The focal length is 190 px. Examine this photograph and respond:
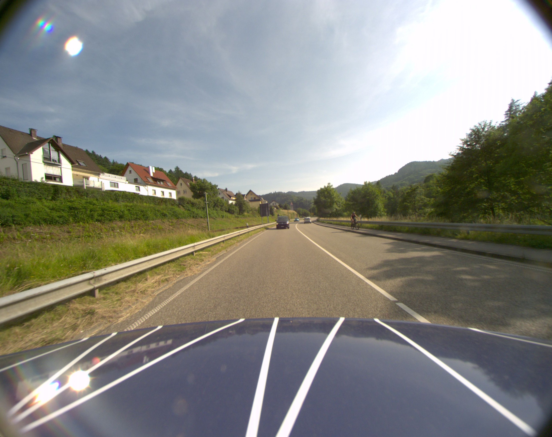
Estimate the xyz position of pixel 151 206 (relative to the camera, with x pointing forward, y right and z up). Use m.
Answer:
(33.04, -21.36, 2.35)

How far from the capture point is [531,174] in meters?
13.2

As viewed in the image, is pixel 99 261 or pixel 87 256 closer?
pixel 99 261

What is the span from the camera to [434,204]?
2147 cm

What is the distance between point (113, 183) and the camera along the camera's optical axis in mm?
40350

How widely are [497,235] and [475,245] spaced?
0.90 m

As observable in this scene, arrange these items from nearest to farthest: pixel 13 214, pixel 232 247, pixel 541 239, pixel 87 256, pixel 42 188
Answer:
pixel 87 256
pixel 541 239
pixel 232 247
pixel 13 214
pixel 42 188

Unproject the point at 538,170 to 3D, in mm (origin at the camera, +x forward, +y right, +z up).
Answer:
(13532, 18217, 3513)

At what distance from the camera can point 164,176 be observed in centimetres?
5718

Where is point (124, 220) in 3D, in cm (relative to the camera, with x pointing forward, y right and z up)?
(2622, -2070, 6)

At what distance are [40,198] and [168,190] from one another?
113 ft

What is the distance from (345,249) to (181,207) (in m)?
39.2

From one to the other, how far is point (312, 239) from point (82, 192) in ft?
99.8

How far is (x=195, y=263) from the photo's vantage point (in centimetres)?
689

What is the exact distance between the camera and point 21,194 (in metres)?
19.6

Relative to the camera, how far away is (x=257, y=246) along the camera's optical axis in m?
12.2

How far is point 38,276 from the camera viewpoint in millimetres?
4036

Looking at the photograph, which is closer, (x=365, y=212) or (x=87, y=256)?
(x=87, y=256)

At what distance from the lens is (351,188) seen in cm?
6979

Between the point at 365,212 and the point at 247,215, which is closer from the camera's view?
the point at 365,212

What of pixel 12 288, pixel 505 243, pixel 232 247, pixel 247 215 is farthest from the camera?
pixel 247 215

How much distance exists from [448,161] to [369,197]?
39560 millimetres

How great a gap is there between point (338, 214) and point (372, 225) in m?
40.8
